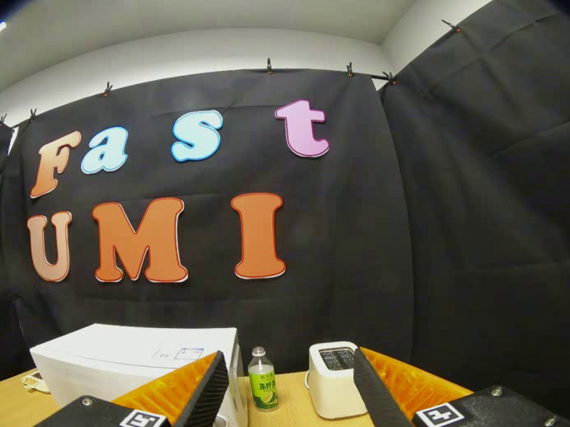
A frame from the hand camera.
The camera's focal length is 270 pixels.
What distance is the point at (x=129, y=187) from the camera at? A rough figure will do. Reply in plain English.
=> The point at (x=129, y=187) sits about 83 cm away.
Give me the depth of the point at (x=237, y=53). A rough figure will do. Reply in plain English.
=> The point at (x=237, y=53) sits about 124 cm away.
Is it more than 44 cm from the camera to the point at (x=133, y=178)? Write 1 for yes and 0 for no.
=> 1
